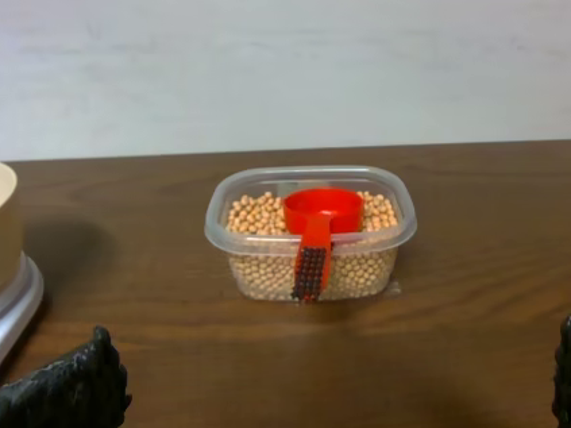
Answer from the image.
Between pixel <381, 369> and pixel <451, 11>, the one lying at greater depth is pixel <451, 11>.
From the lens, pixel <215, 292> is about 36.9 centimetres away.
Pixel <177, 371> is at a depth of 30.3 centimetres.
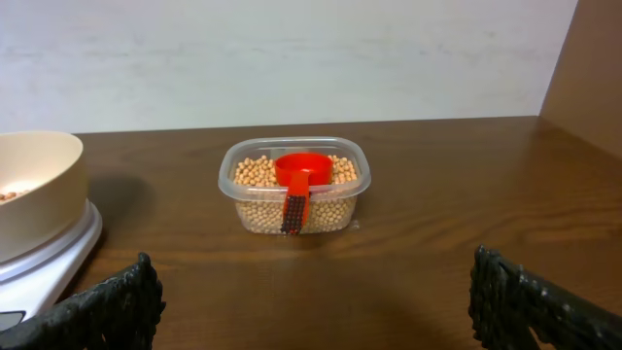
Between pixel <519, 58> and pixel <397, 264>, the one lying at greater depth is pixel <519, 58>.
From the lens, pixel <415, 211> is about 38.3 centimetres away.
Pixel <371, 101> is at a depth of 60.7 centimetres.
